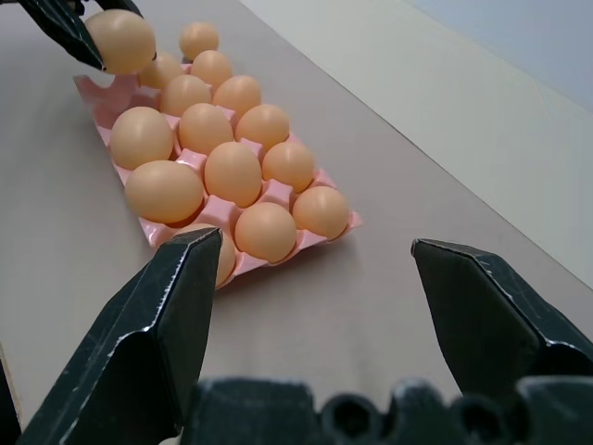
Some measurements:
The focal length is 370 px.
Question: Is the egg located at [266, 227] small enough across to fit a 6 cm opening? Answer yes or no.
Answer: yes

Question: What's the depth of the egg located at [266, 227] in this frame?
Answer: roughly 225 mm

